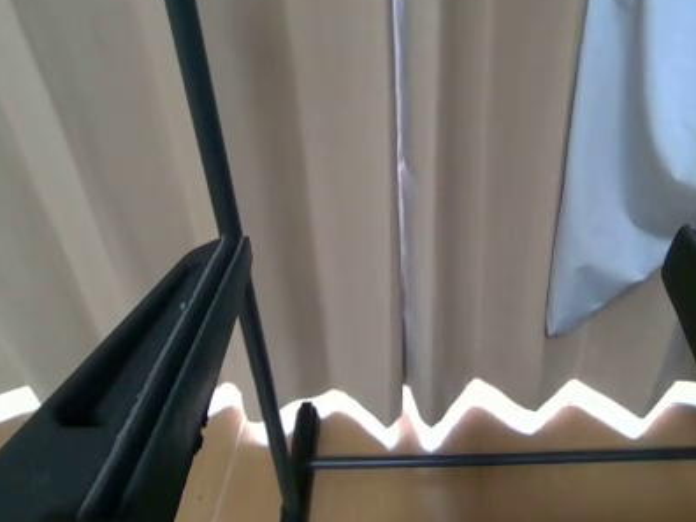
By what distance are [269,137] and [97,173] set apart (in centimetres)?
21.6

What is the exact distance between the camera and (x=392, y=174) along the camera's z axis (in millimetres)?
696

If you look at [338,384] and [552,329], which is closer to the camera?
[552,329]

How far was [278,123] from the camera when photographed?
28.62 inches

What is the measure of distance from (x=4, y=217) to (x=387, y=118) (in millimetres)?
563

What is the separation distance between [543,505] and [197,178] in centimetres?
67.9

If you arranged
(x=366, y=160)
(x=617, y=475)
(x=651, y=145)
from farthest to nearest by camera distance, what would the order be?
1. (x=617, y=475)
2. (x=366, y=160)
3. (x=651, y=145)

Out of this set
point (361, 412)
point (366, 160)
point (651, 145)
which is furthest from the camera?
point (361, 412)

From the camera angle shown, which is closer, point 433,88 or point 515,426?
point 433,88

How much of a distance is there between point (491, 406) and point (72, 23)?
801mm

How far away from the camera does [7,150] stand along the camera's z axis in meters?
0.800

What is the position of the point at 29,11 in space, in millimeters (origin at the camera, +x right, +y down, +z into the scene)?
(-321, -254, 633)

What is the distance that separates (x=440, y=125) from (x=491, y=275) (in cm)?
26.8

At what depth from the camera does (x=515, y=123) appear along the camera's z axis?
684 mm

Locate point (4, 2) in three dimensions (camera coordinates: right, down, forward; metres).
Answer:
(-0.342, -0.259, 0.629)

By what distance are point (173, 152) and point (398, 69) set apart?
306mm

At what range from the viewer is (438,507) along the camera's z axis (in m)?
0.857

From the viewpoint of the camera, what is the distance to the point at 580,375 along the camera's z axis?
0.920 m

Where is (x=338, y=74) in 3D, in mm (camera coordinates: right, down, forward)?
(-9, -209, 658)

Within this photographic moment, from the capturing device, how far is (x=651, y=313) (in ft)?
2.554

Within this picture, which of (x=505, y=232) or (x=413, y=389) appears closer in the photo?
(x=505, y=232)

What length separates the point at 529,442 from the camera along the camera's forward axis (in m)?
0.923

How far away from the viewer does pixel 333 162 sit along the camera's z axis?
735 millimetres
